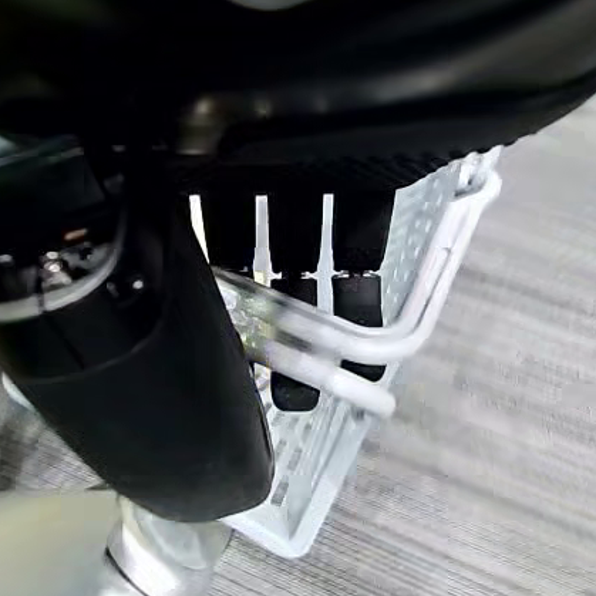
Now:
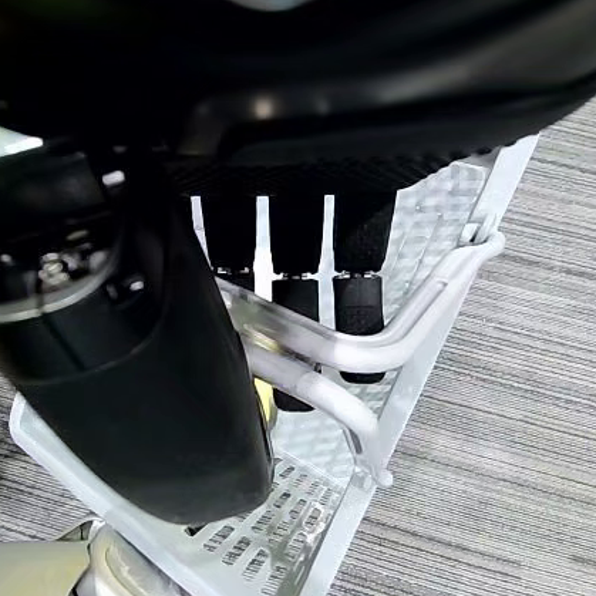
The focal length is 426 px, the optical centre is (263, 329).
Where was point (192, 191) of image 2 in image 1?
on the gripper
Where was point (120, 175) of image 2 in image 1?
on the gripper
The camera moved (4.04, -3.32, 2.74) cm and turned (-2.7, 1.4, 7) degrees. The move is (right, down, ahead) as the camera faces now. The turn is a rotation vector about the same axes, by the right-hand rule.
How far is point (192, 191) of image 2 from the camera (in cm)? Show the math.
Match in image 1: it moves with the camera, so can't triangulate
Depth ≈ 6.8 cm
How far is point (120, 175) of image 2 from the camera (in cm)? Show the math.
Match in image 1: it moves with the camera, so can't triangulate
Depth ≈ 5.6 cm
